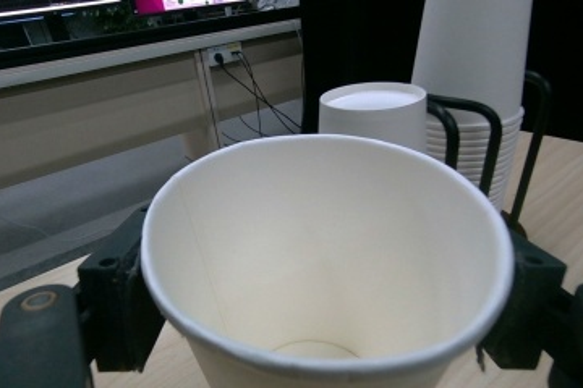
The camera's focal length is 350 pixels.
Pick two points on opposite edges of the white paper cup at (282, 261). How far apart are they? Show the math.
Actual size: about 6.6 cm
Edges: (141, 261), (512, 261)
Size in pixels = 512 - 141 = 371 px
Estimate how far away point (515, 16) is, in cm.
19.8
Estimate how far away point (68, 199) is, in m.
1.85
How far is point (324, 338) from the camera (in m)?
0.13
